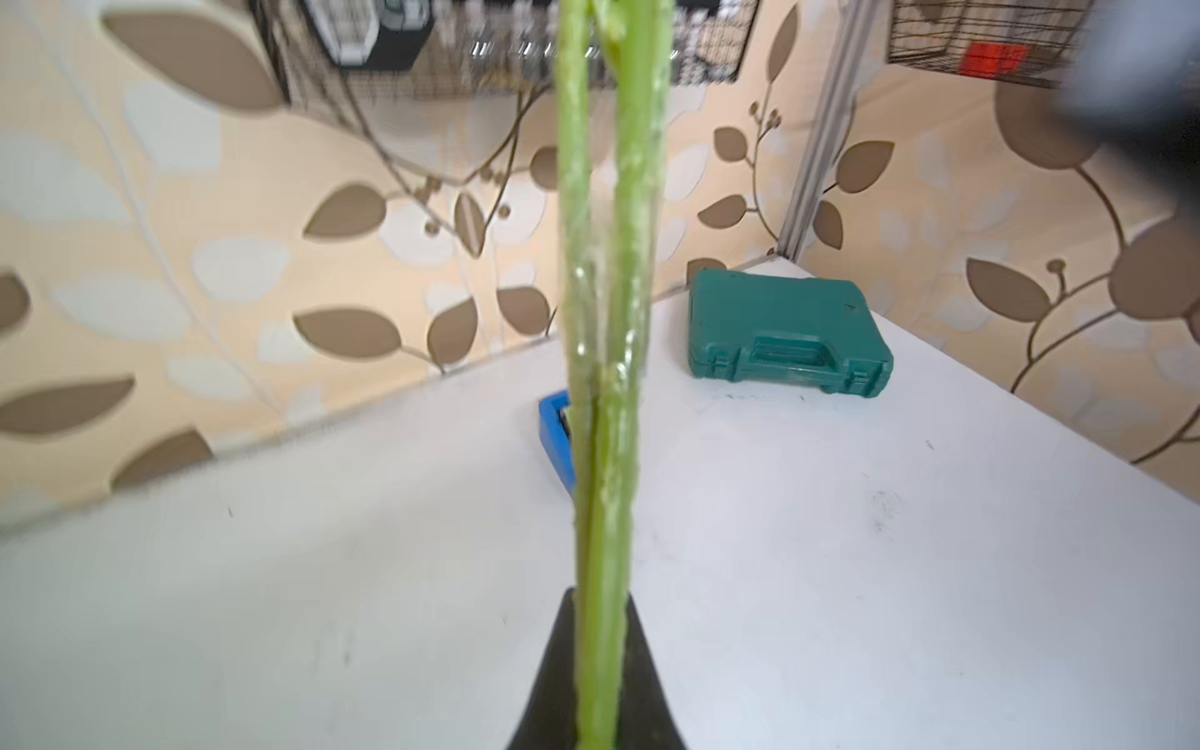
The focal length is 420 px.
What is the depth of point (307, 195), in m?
0.413
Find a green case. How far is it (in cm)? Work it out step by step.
Location: (777, 329)
Endpoints: (688, 320), (883, 342)
Size in the image = √((883 − 688)² + (342 − 320)²) = 196 px
True size ≈ 24.4 cm
Distance from the camera = focal length × true size ÷ size in the image = 420 × 24.4 ÷ 196 = 52.3 cm
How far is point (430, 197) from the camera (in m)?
0.467
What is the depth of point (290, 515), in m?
0.435
